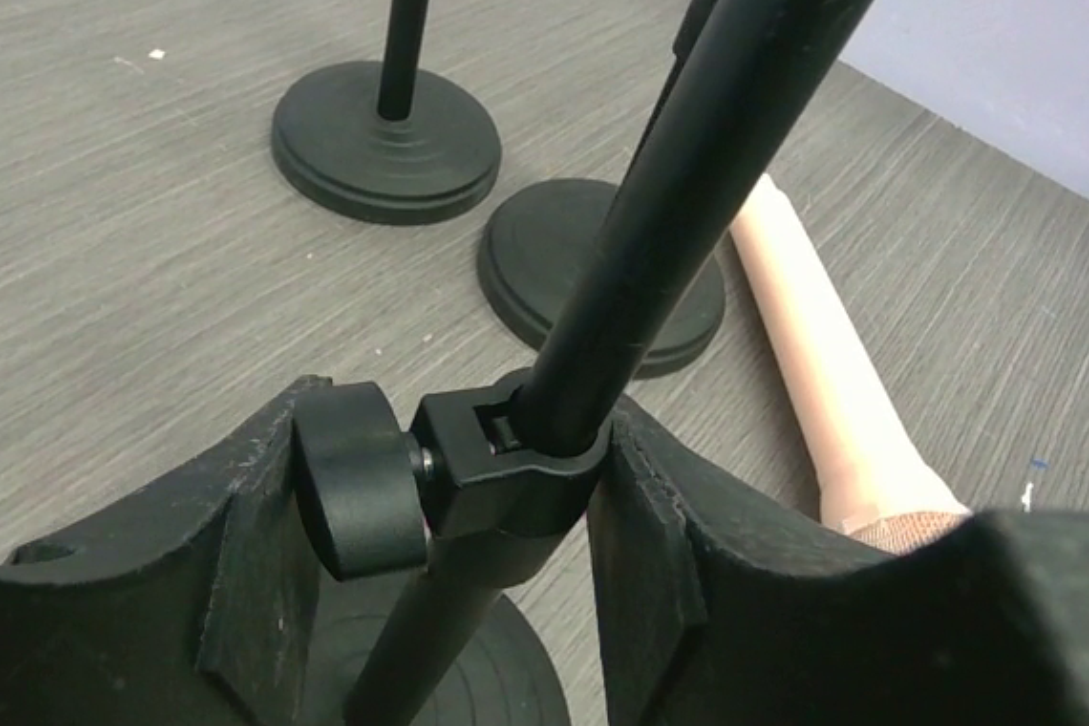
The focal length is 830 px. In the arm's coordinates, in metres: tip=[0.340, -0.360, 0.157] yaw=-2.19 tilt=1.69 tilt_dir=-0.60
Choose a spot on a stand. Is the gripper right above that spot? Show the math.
Stand: at (388, 153)
Spot straight below the gripper: (380, 692)
Gap right in the picture ≈ -0.017 m
Gap up in the picture ≈ 0.226 m
Picture right, in the arm's axes = (cos(yaw), sin(yaw)) = (cos(-2.19), sin(-2.19)) = (-0.580, -0.814)
Picture up, in the arm's axes = (-sin(yaw), cos(yaw)) = (0.814, -0.580)
Move = gap right · picture right + gap up · picture up = -0.017 · (-0.580, -0.814) + 0.226 · (0.814, -0.580) = (0.194, -0.117) m
New position = tip + move = (0.340, -0.360) + (0.194, -0.117) = (0.534, -0.477) m
Distance to move = √(0.194² + (-0.117)²) = 0.227 m
Lined up (within 0.02 m)? 0.227 ≥ 0.02, so no
